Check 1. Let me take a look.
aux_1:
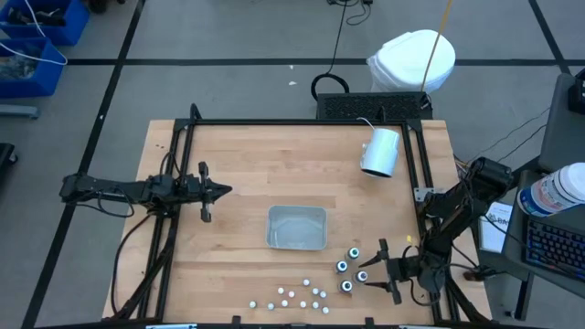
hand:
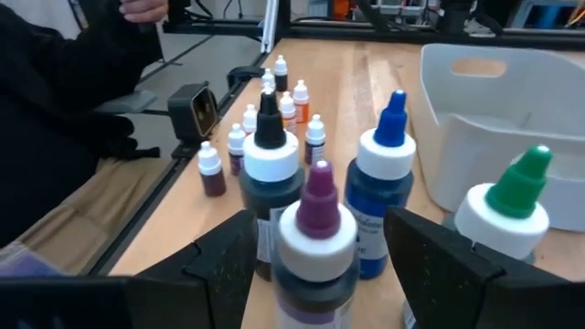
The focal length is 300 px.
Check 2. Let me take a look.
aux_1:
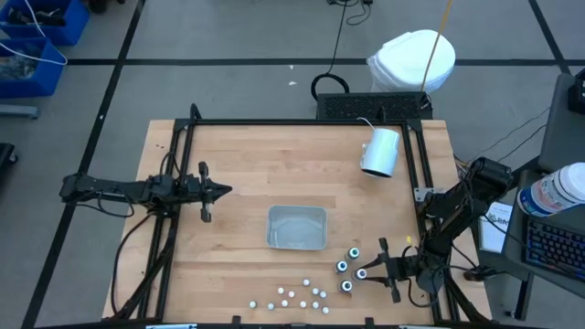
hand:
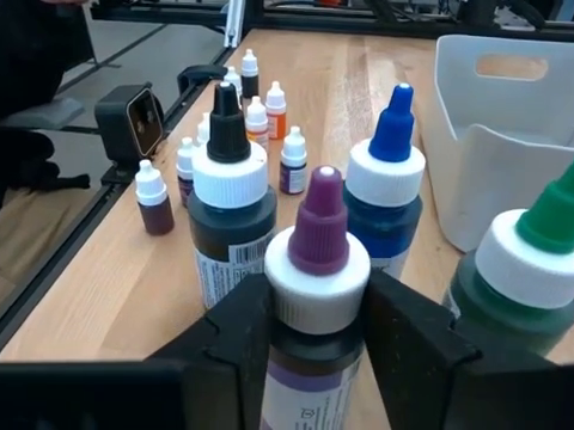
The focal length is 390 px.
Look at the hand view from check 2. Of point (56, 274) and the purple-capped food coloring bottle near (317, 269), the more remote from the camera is point (56, 274).
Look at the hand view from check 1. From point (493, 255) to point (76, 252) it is 50.9 cm.
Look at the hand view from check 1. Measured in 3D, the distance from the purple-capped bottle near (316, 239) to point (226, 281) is 4.0 cm.
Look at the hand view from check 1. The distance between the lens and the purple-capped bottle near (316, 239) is 10.2 cm.
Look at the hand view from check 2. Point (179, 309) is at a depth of 20.1 cm.
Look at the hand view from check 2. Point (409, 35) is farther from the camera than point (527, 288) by 52.0 cm.
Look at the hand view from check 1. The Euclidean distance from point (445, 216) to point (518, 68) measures 20.7 cm.
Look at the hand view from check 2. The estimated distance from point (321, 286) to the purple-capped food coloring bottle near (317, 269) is 0.4 cm.
